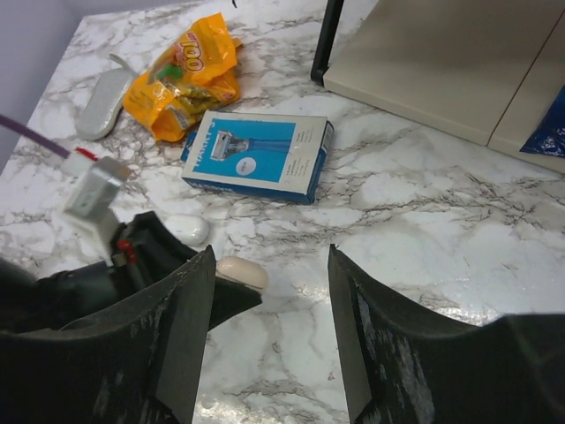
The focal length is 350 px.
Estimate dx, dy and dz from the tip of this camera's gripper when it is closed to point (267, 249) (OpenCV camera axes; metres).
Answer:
(-0.016, 0.026, 0.297)

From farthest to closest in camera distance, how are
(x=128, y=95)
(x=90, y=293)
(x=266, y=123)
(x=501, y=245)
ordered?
(x=128, y=95) → (x=266, y=123) → (x=501, y=245) → (x=90, y=293)

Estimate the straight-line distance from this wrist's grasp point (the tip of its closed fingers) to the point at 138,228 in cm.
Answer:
17.5

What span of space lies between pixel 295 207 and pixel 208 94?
0.738 feet

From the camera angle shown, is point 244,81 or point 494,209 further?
point 244,81

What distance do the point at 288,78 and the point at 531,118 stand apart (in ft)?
1.087

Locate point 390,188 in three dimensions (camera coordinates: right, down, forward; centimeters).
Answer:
(13.1, -3.1, 42.8)

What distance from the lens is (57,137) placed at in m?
0.656

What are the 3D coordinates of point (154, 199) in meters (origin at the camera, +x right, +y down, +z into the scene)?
(-0.199, -0.022, 0.531)

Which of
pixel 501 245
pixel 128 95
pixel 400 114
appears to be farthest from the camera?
pixel 128 95

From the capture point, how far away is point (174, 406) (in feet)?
0.314

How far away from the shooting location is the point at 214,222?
484 millimetres

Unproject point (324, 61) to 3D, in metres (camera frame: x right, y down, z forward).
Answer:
(0.057, -0.220, 0.498)

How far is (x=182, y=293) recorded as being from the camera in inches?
4.10

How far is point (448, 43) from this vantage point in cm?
44.9

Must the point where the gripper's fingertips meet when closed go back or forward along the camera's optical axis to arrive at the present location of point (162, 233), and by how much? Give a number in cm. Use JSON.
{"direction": "forward", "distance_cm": 15.5}

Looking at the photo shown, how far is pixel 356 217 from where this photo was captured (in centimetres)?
42.7

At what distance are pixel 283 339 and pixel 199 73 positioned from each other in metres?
0.409

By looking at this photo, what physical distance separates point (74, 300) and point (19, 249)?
1.401 feet

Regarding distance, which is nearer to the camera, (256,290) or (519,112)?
(256,290)

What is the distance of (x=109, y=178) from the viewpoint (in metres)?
0.240

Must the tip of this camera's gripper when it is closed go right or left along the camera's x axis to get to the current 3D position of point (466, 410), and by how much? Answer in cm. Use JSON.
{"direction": "right", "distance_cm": 3.0}

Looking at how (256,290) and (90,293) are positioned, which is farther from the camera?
(256,290)

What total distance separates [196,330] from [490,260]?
1.154 ft

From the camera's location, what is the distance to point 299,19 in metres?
0.582

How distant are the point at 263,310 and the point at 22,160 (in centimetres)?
58.3

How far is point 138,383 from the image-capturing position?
0.074 meters
